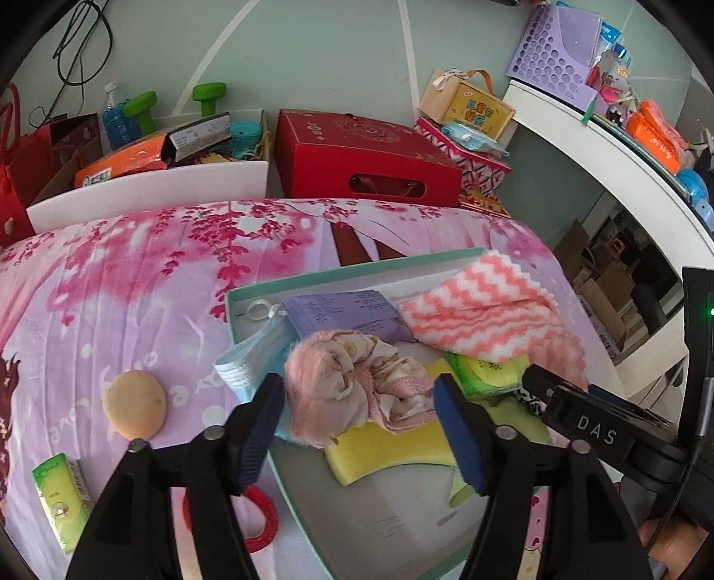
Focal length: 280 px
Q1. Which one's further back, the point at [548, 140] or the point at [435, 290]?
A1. point at [548, 140]

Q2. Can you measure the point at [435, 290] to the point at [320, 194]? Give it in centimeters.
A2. 27.7

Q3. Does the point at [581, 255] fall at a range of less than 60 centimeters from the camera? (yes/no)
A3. no

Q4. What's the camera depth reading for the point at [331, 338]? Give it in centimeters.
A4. 13.8

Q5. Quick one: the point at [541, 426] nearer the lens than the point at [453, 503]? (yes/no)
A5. no

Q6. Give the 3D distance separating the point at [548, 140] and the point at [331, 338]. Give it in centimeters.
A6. 69.1

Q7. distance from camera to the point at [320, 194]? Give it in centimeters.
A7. 41.6

